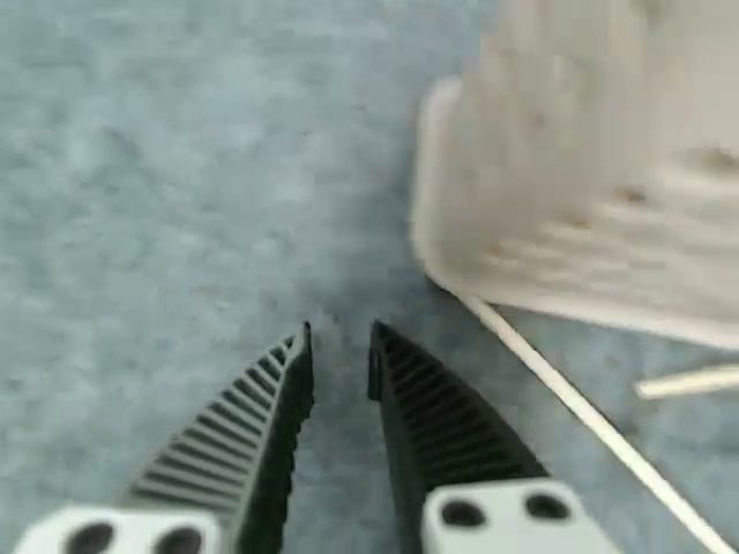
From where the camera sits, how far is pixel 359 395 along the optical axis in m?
0.145

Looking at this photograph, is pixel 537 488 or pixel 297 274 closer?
pixel 537 488

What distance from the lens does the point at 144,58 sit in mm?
148

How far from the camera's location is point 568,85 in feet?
0.263

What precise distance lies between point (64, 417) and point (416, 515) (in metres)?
0.101

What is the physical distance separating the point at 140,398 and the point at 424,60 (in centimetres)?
12.7

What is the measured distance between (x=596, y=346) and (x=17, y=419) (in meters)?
0.159

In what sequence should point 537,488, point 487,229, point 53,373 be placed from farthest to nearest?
point 53,373 → point 487,229 → point 537,488

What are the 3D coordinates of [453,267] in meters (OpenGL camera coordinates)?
(0.024, 0.004, -0.143)

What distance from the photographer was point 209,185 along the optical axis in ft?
0.479

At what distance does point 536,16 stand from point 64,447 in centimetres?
14.5

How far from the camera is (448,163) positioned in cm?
14.4

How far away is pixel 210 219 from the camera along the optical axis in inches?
5.69

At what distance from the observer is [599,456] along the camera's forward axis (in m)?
0.153

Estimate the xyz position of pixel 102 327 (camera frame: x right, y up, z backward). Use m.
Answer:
(-0.069, -0.012, -0.137)

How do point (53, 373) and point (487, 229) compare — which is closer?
point (487, 229)

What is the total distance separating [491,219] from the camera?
11.1cm

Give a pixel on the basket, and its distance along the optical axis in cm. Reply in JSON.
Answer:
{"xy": [577, 173], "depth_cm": 7.8}
